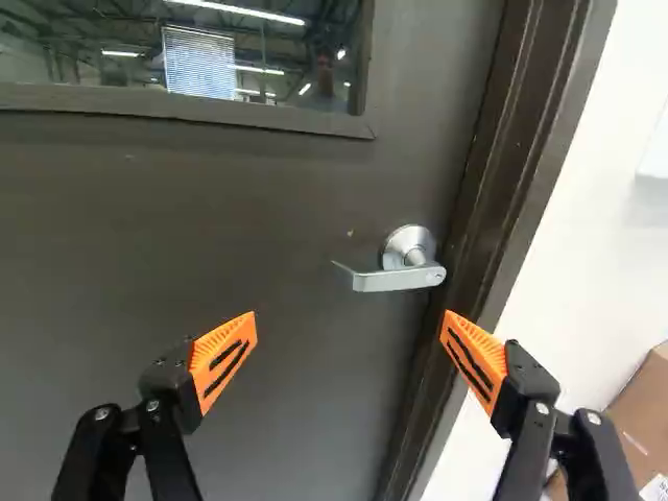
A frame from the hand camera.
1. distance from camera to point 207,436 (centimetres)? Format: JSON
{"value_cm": 40.2}
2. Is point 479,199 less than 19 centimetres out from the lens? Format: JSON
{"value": false}
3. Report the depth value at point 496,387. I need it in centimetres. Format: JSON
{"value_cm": 11.8}
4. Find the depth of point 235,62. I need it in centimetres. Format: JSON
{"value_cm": 22.9}
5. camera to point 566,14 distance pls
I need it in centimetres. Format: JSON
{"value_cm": 21.8}
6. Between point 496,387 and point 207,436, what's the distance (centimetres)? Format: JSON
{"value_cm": 46.7}
